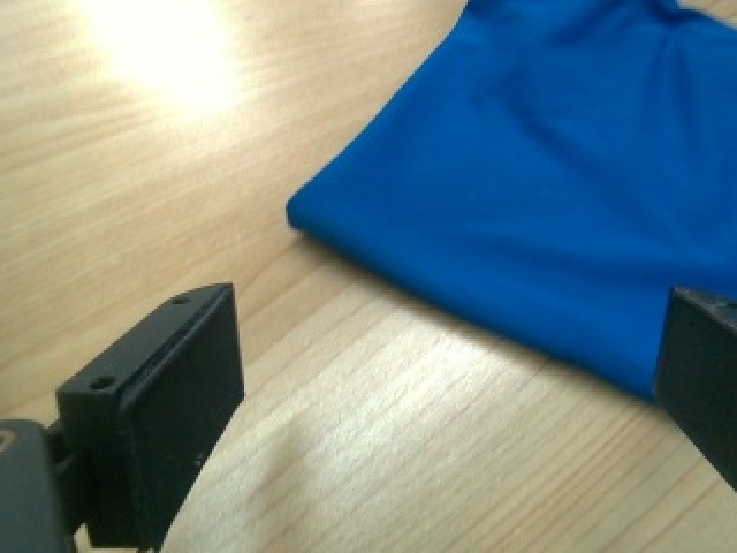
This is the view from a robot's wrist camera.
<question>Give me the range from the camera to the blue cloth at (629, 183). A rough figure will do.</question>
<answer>Roughly 16 cm</answer>
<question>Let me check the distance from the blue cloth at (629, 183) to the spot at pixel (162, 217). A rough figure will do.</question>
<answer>Roughly 16 cm</answer>
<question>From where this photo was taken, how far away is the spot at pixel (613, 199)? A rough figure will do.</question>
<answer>Roughly 16 cm</answer>
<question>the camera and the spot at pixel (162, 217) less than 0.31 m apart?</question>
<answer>Yes</answer>
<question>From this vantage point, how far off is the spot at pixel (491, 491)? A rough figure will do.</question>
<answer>Roughly 12 cm</answer>
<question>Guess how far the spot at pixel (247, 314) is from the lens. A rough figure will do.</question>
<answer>Roughly 14 cm</answer>
